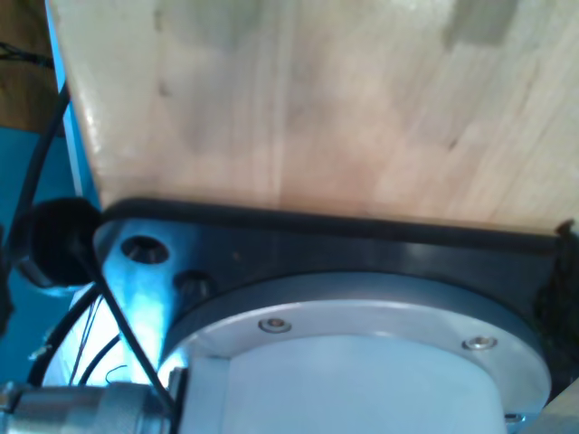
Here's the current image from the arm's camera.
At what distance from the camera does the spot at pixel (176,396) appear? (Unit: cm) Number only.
14.7
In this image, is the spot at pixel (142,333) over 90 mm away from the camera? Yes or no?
Yes.
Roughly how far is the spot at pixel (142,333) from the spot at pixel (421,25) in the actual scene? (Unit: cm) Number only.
12.2
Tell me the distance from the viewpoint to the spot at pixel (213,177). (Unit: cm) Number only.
12.7
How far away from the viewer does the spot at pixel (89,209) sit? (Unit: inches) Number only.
6.0
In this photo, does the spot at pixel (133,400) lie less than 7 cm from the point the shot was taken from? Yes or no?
No.
